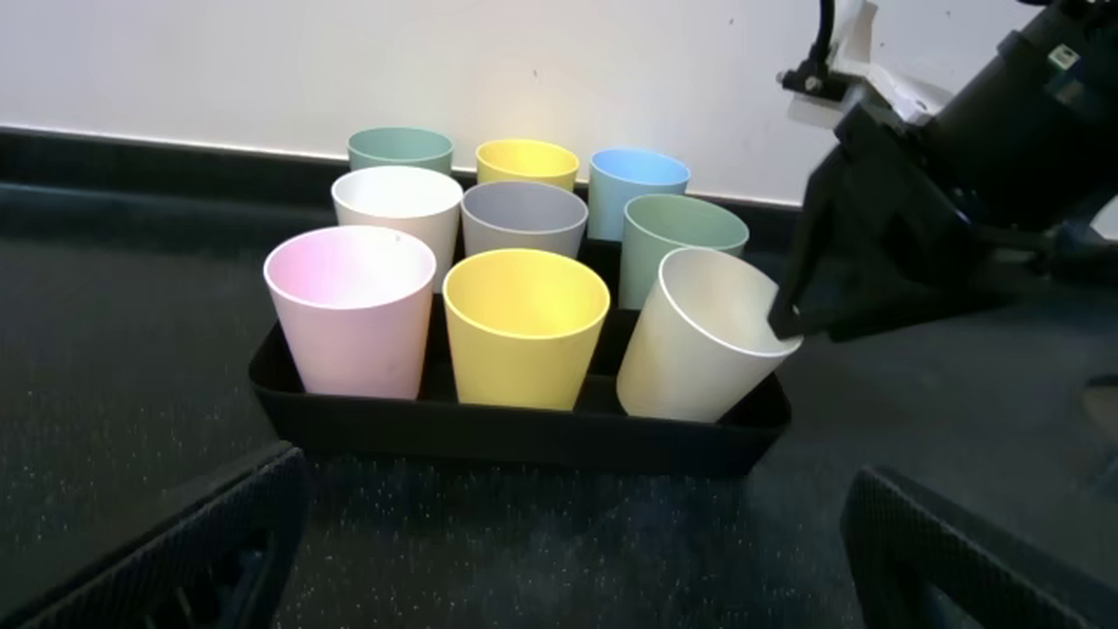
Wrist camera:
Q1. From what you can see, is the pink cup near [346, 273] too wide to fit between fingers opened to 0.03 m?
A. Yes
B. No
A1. A

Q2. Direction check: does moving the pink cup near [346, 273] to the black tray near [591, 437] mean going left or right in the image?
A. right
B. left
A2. A

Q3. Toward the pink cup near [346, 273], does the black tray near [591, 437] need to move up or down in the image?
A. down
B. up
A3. B

